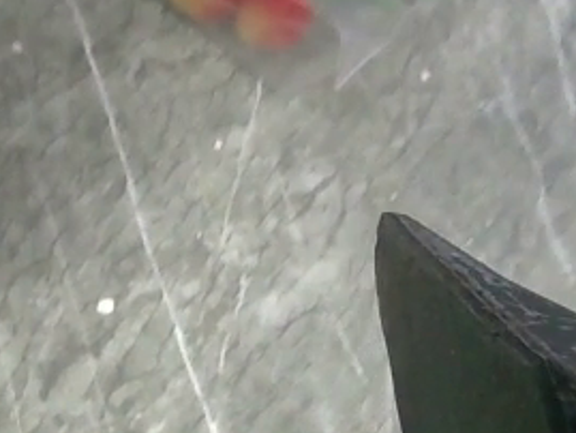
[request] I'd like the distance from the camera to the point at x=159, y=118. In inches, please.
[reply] 16
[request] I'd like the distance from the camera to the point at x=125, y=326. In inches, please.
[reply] 14
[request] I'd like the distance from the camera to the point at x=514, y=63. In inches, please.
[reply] 20
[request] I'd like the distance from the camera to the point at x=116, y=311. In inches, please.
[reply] 14
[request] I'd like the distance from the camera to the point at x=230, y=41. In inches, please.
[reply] 17
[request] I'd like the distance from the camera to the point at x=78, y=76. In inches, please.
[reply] 16
